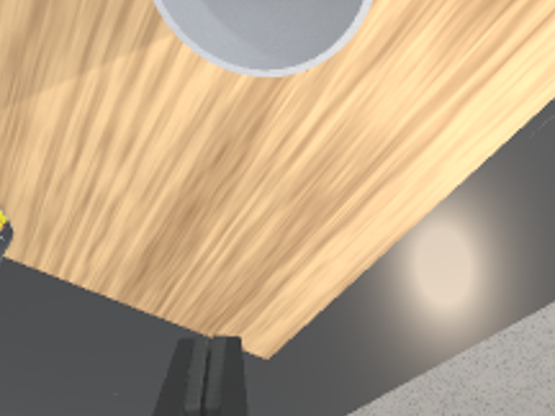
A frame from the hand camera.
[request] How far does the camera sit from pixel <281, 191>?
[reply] About 394 mm from the camera.
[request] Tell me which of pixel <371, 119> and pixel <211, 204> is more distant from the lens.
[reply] Pixel <211, 204> is further away.
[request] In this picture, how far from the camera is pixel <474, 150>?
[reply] The camera is 357 mm from pixel <474, 150>.
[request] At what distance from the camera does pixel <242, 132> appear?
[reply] I'd say 365 mm.
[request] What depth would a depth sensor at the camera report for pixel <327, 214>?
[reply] Close to 404 mm.
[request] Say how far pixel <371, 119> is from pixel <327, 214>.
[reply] I get 80 mm.
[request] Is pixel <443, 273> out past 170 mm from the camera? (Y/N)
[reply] Y
